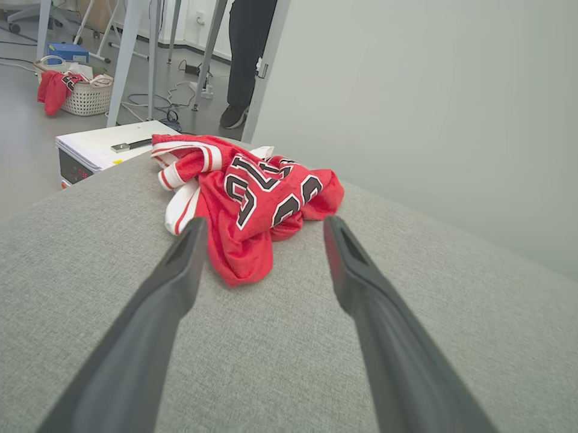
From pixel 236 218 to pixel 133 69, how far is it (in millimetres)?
2193

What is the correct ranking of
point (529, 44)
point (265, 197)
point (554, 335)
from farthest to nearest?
point (529, 44) > point (554, 335) > point (265, 197)

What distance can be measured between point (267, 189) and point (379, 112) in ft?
1.703

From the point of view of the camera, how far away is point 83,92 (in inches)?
42.20

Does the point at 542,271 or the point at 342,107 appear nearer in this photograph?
the point at 542,271

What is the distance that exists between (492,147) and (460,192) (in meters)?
0.113

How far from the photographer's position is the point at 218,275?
0.255 meters

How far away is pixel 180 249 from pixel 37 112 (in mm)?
1471

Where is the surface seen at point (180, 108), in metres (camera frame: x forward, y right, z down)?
(1.594, -0.614, -0.619)

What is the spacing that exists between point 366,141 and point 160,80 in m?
1.762

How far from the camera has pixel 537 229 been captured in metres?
0.692

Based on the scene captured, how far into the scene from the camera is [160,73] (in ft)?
6.592

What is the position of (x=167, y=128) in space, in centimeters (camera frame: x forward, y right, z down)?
(90.9, -39.5, -28.7)

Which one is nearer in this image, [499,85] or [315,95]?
[499,85]

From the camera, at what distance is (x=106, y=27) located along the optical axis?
6.669ft

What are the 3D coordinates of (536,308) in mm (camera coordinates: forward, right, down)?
(366, 285, 106)

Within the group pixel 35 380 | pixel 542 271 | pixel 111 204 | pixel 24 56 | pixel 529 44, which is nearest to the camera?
pixel 35 380

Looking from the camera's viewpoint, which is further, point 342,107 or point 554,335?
point 342,107

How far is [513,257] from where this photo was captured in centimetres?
48.5

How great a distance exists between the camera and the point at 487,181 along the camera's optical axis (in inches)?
26.70

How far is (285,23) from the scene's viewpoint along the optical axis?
0.643 meters

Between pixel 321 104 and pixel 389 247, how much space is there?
1.493 feet

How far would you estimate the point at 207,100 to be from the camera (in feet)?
6.030
